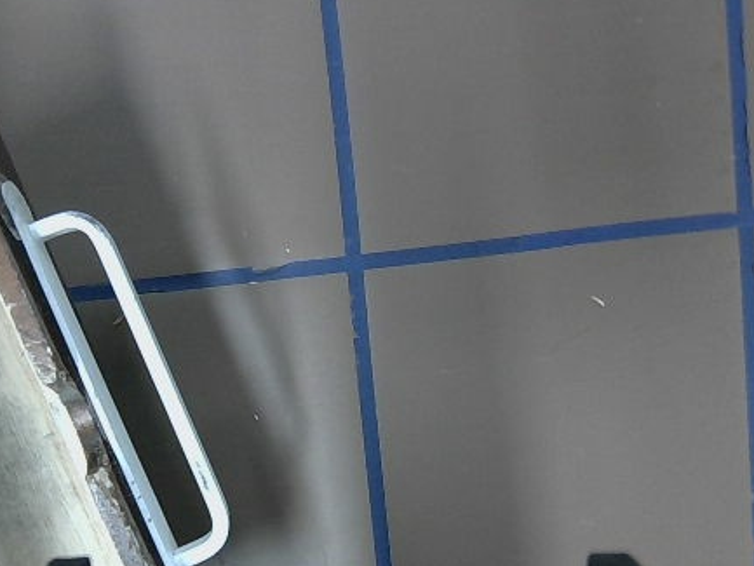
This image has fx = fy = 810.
Report the depth value at the long white bar handle.
Answer:
34.7 cm
is the long white bar handle thinner than 6 cm across
(yes/no)
Answer:
yes
What would the long white bar handle measure tip to tip?
Answer:
16.4 cm
